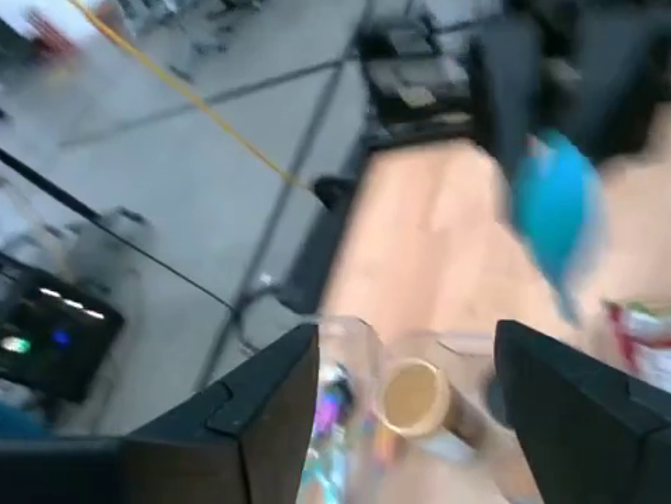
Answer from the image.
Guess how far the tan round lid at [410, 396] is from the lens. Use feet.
~1.1 feet
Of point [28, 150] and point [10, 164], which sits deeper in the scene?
Point [28, 150]
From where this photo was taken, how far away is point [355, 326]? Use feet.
~1.8 feet
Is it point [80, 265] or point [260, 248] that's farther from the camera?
Point [80, 265]
